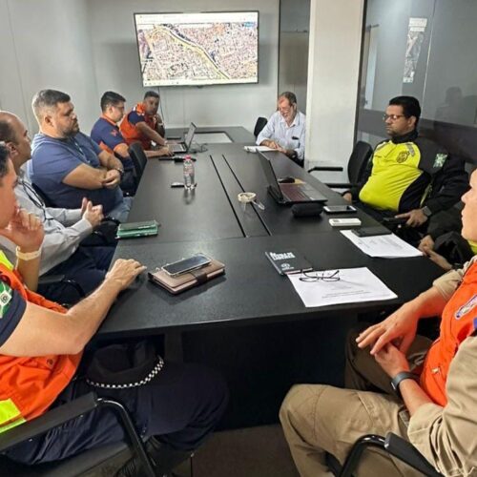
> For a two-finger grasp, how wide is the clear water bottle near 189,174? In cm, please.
Approx. 5.3 cm
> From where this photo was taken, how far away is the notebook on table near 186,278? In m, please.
Approx. 1.810 m
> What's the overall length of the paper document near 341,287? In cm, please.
Approx. 29.5 cm
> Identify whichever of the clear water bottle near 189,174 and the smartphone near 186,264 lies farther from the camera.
The clear water bottle
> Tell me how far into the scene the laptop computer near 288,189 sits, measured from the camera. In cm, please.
Approx. 270.2 cm
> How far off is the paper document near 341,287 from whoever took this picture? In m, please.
Approx. 1.780 m
